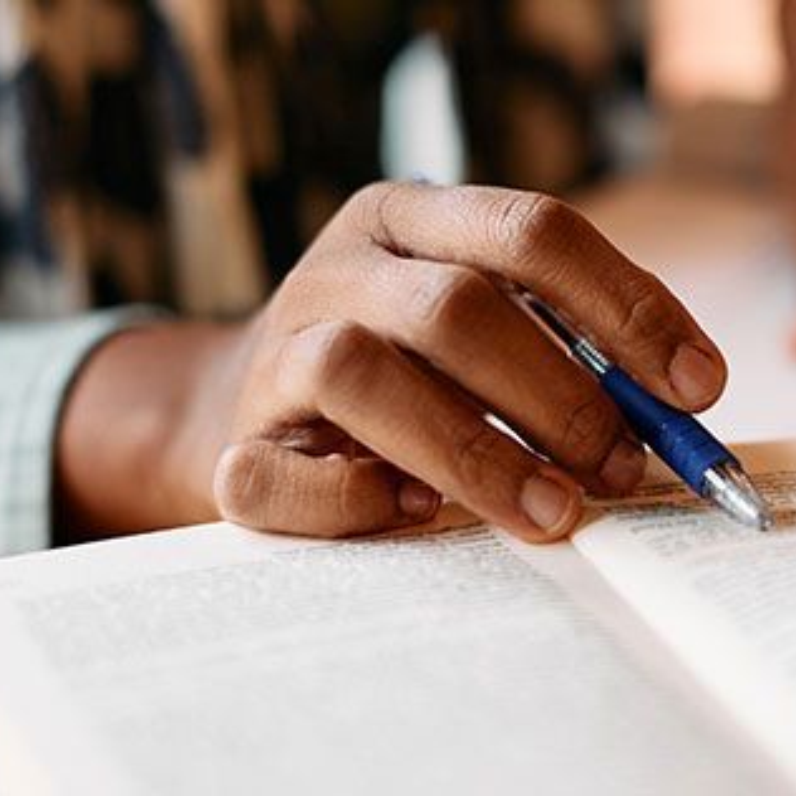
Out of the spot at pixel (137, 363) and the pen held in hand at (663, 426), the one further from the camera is the spot at pixel (137, 363).
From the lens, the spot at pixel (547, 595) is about 528 mm away.
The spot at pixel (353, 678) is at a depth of 495 mm.
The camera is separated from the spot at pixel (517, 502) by 552 mm.
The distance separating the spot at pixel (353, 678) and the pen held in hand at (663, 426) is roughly 101 mm.
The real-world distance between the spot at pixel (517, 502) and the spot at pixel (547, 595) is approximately 31 mm.
